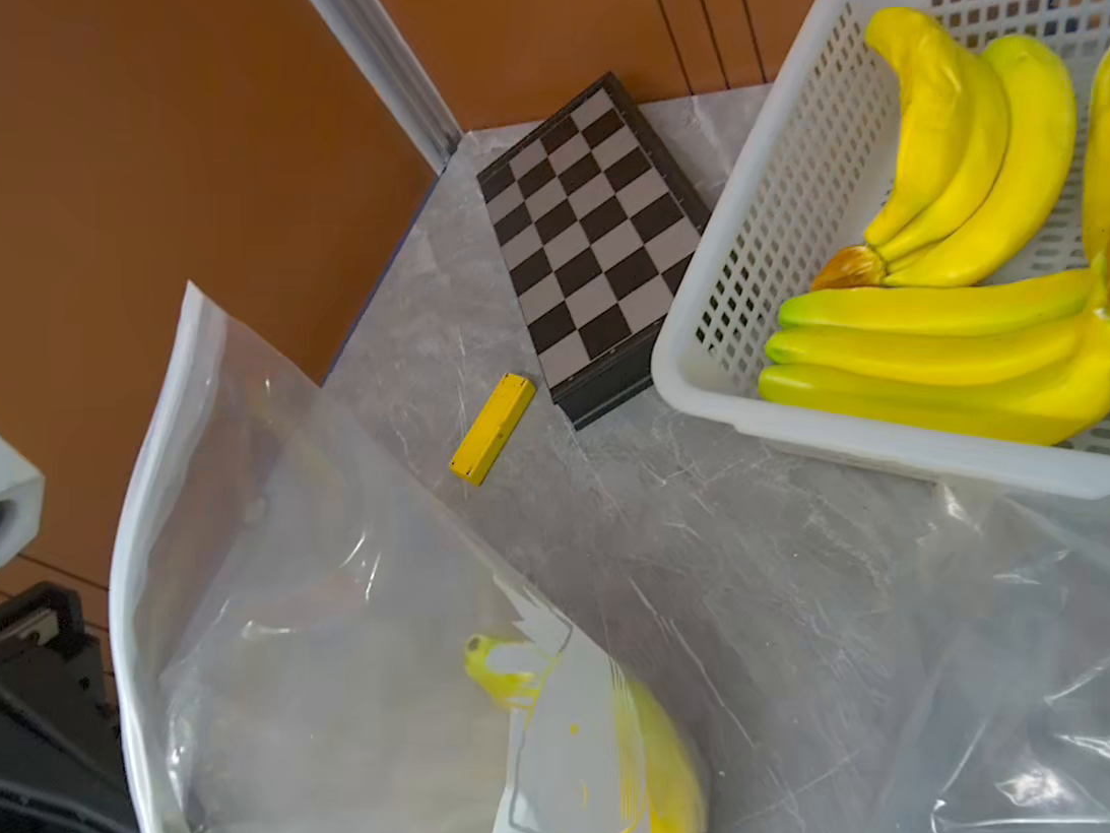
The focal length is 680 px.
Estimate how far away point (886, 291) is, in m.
0.393
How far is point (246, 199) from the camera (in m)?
0.716
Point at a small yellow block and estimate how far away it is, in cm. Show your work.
Pixel: (492, 426)
Opposite edges: (462, 478), (524, 377)
Span in pixels = √((524 - 462)² + (478 - 377)²) = 119 px
Real span ≈ 9.4 cm
Depth = focal length · real span / span in pixels = 680 · 9.4 / 119 = 53.7 cm
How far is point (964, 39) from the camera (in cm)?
44.9
